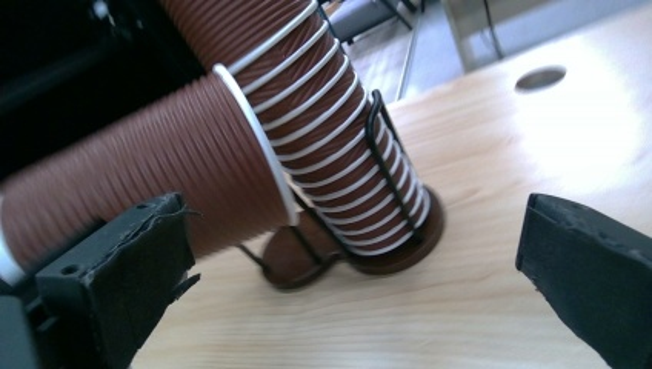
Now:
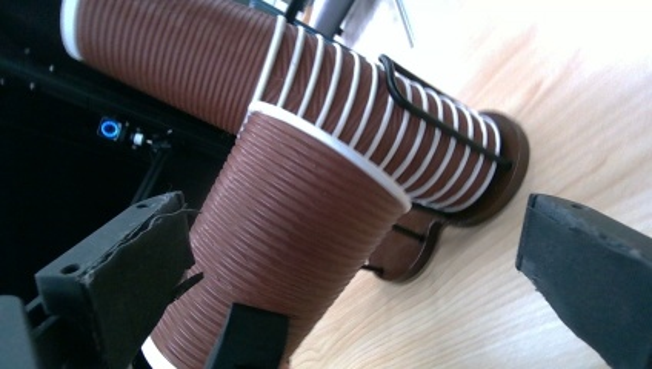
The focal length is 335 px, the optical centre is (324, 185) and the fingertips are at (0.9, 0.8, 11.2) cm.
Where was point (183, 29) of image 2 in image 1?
out of view
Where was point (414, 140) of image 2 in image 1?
[360, 178]
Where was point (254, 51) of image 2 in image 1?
[274, 15]
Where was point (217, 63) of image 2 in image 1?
[234, 2]
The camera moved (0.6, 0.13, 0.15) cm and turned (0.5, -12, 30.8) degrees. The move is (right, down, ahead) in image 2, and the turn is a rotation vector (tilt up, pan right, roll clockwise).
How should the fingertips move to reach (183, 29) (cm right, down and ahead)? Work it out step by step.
In image 1: out of view, so can't triangulate
Depth ≈ 18.9 cm
Right of the camera = (x - centre x) × depth / focal length = (183 - 324) × 18.9 / 335 = -8.0 cm
Down from the camera = (y - centre y) × depth / focal length = (29 - 185) × 18.9 / 335 = -8.8 cm
From the fingertips = (right, down, depth) - fingertips = (-8.0, -8.8, 18.9) - (0.9, 0.8, 11.2) = (-8.9, -9.6, 7.7) cm
Would closing now pinch that exact spot? no
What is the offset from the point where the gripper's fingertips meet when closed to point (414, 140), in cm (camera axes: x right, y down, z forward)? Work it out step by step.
In image 1: (360, 178)
Lens distortion: small
With the camera's turn undone = (360, 178) rotated by (-0.5, 12, -30.8) degrees = (422, 143)
Shift in x = 422 - 414 = 8 px, too small to triangulate
Depth ≈ 23.0 cm
Right of the camera = (x - centre x) × depth / focal length = (414 - 324) × 23.0 / 335 = 6.2 cm
Down from the camera = (y - centre y) × depth / focal length = (140 - 185) × 23.0 / 335 = -3.1 cm
From the fingertips = (right, down, depth) - fingertips = (6.2, -3.1, 23.0) - (0.9, 0.8, 11.2) = (5.3, -3.9, 11.8) cm
Would closing now pinch that exact spot? no
